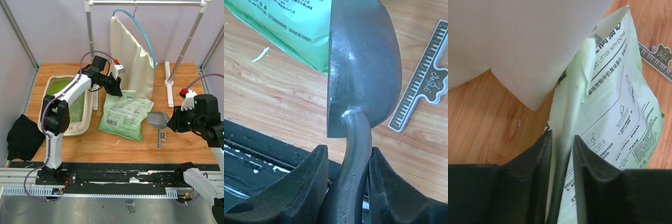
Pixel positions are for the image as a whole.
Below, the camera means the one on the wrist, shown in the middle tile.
Q: which is deeper point 275,98 or the grey metal scoop at pixel 363,63
Return JSON.
A: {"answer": "point 275,98"}
Q: Between point 349,140 and point 276,36, which is nearer the lens? Return JSON.
A: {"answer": "point 349,140"}
Q: Find the depth of point 405,21. I need it in centimetres. Return JSON.
A: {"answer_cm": 37}
Q: Please tell me the depth of point 314,136 as seen from the camera. I need it in centimetres. Return JSON.
A: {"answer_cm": 42}
Q: I'd like the distance from the camera to point 427,187. I need it in centimetres. Return JSON.
A: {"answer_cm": 38}
Q: I want to know how far point 405,21 is from the grey metal scoop at pixel 363,63. I need it in centimetres. Return JSON.
A: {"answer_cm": 26}
Q: i need the depth for point 231,76
I need it in centimetres. Return JSON.
A: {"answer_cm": 46}
